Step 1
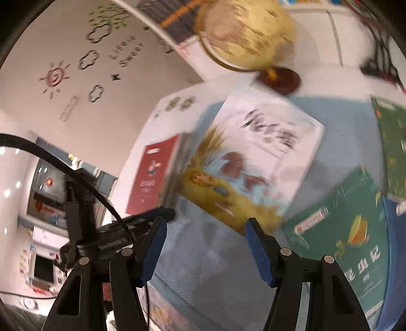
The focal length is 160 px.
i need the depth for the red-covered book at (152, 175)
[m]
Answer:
0.370 m
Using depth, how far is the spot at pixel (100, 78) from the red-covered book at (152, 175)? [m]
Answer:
1.407 m
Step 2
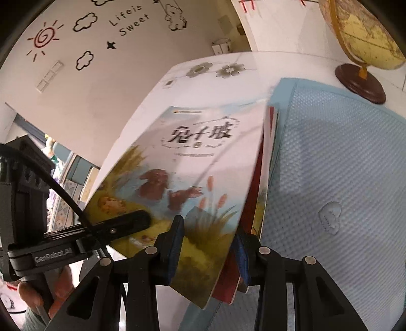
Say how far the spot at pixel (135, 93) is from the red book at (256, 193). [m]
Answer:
1.353 m
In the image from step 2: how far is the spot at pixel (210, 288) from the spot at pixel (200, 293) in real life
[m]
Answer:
0.009 m
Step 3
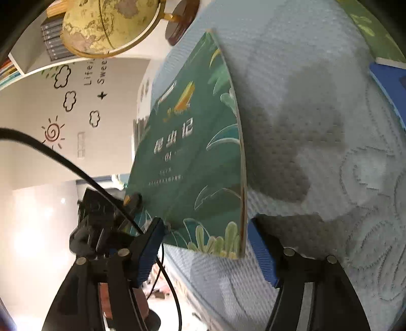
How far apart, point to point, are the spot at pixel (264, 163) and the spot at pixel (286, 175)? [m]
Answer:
0.018 m
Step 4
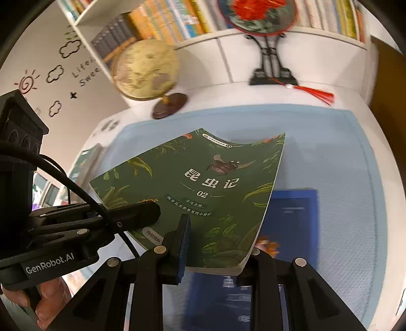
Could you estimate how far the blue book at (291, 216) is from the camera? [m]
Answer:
0.189 m
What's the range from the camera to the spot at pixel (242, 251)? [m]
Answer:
0.090 m
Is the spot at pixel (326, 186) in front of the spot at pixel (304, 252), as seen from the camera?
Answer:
No
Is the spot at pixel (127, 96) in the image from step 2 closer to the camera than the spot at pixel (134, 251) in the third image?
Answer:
No
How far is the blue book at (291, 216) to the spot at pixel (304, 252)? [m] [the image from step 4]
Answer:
0.053 m
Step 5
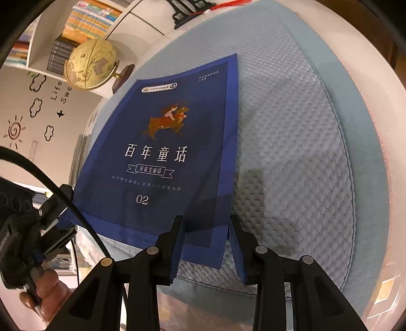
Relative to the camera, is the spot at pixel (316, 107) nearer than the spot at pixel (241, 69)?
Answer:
Yes
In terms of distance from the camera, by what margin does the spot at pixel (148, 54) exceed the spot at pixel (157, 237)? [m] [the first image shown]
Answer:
1.153 m
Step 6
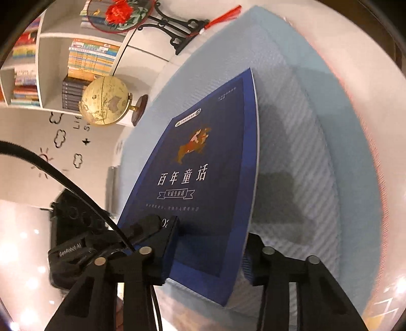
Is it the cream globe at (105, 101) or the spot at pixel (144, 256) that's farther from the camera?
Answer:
The cream globe at (105, 101)
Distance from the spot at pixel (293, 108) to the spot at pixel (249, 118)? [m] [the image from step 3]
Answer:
0.036 m
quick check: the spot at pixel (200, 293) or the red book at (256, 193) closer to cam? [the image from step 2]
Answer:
The spot at pixel (200, 293)
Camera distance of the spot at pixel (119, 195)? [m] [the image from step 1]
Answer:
0.556 m
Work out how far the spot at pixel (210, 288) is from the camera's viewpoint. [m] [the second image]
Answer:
0.087 m
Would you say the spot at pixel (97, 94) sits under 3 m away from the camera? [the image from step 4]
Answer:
Yes
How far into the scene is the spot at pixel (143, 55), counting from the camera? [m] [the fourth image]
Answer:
0.280 m
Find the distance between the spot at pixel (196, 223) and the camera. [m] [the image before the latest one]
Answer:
0.129 m
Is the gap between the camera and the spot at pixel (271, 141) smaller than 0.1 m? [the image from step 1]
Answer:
No
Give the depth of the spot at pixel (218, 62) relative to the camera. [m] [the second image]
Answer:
0.354 m
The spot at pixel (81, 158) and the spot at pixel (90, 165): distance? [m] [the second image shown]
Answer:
0.110 m
